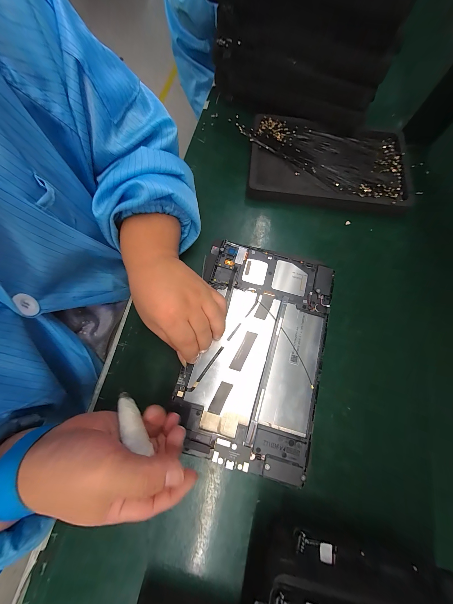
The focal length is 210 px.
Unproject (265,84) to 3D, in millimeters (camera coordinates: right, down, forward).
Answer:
(61, -338, 327)

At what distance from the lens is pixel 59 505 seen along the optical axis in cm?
13.3

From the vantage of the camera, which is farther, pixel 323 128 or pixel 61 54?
pixel 323 128

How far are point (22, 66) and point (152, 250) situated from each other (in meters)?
0.135

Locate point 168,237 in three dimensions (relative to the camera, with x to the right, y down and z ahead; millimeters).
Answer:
(-61, -68, 223)

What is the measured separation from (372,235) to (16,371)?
1.456ft

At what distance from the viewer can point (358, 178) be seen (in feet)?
1.075

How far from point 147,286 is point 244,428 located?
0.172 metres

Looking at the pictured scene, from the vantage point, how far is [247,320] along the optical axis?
9.83 inches

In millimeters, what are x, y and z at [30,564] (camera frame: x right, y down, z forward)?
(-191, 255, 204)

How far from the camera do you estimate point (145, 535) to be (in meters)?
0.213

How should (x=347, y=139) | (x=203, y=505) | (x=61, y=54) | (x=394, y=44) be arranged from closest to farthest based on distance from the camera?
1. (x=61, y=54)
2. (x=203, y=505)
3. (x=394, y=44)
4. (x=347, y=139)

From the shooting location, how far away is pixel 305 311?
253mm

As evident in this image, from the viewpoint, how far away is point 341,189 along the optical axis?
1.055 feet

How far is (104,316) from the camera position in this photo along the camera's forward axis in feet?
0.821

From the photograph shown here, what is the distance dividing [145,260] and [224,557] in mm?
303

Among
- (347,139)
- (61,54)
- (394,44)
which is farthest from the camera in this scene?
(347,139)

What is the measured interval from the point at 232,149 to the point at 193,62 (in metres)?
0.601

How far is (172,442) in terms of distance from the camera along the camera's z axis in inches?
6.52

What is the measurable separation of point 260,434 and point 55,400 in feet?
0.684

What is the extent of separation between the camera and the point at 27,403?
0.179 meters

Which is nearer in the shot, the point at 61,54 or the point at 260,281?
the point at 61,54
